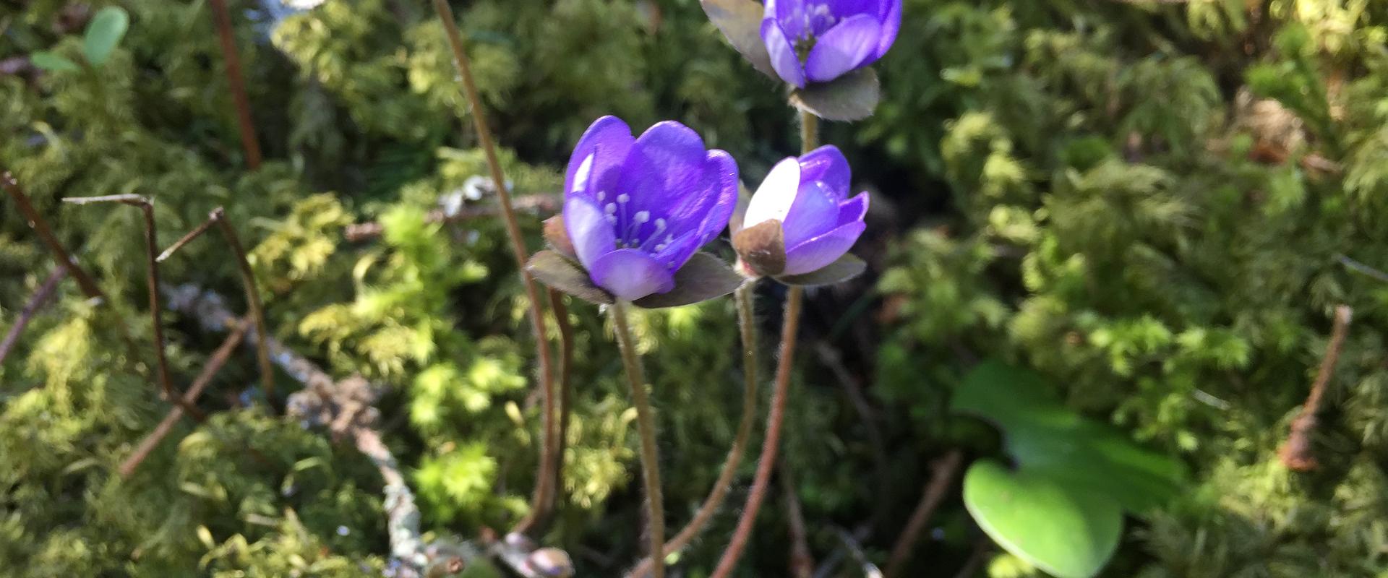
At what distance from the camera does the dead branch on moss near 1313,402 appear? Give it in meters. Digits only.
0.161
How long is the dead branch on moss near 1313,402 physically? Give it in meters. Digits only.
0.028
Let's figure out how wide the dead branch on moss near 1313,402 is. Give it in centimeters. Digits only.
0.3
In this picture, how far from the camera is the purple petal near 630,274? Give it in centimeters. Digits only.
10.5
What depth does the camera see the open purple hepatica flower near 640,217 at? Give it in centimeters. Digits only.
11.6
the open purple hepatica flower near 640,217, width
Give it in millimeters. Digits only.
22
